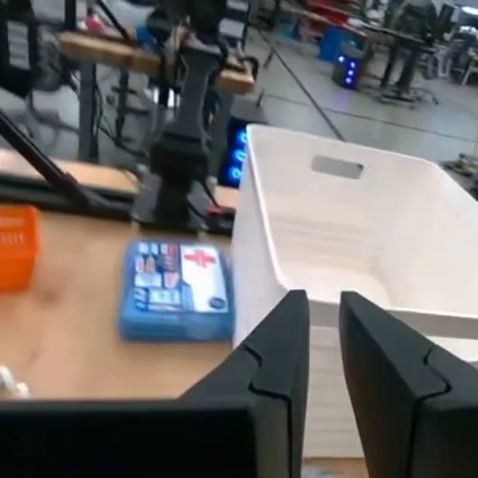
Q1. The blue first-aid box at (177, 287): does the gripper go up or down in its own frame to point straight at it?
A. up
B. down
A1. B.

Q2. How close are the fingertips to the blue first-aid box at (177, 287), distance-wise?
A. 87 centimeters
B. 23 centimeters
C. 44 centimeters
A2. C.

